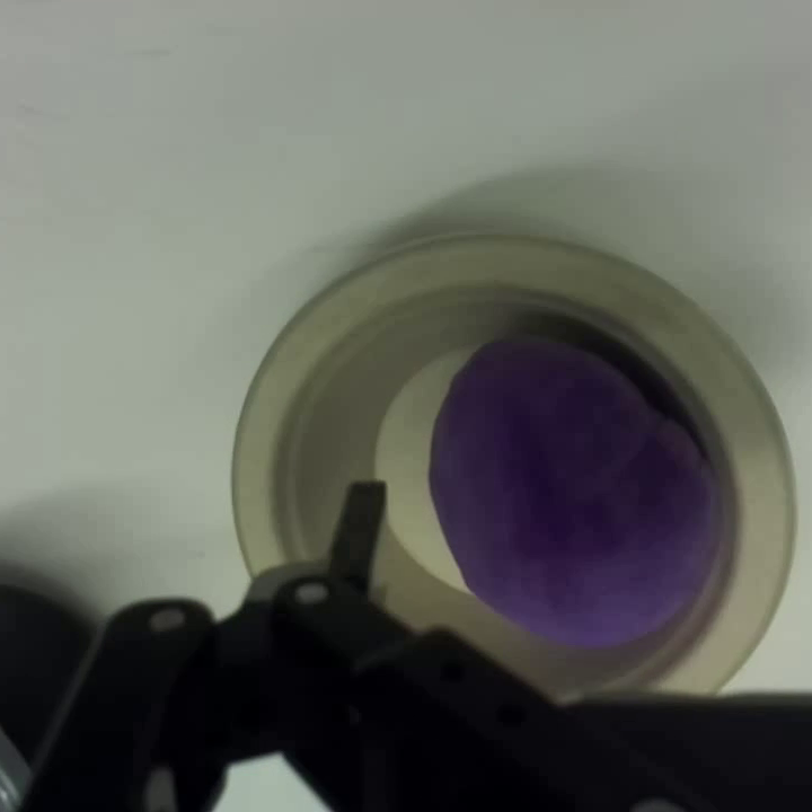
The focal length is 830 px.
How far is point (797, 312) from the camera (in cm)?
23.5
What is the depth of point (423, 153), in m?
0.24
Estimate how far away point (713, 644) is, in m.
0.23
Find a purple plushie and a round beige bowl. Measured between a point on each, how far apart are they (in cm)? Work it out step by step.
Purple plushie: pixel (572, 480), depth ≈ 20.2 cm
Round beige bowl: pixel (377, 342), depth ≈ 23.4 cm
Offset across the image ≈ 6.2 cm
Depth offset = 23.4 − 20.2 = 3.2 cm
Straight-line distance = √(offset across the image² + depth offset²) = √(6.2² + 3.2²) = 7.0 cm
